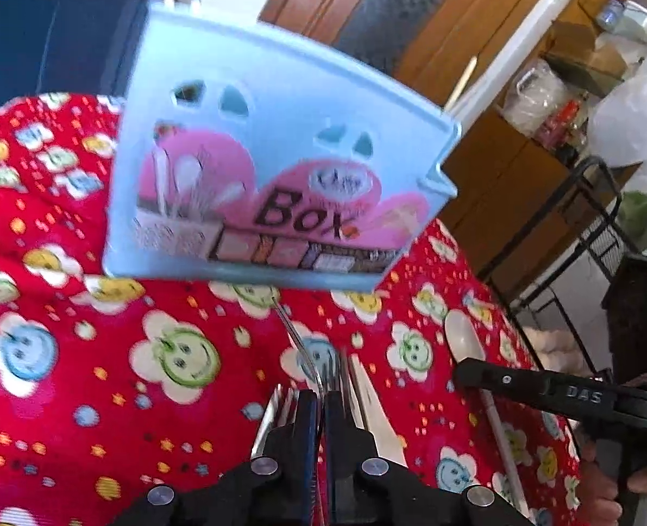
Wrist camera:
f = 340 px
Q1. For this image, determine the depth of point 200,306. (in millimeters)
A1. ~153 millimeters.

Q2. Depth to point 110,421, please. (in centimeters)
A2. ~10.2 centimeters.

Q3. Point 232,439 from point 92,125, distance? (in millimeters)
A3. ~308 millimeters.

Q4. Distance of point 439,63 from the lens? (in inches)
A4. ~44.4 inches.

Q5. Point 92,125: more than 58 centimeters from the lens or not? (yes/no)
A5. No.

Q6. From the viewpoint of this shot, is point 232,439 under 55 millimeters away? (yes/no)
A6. No.

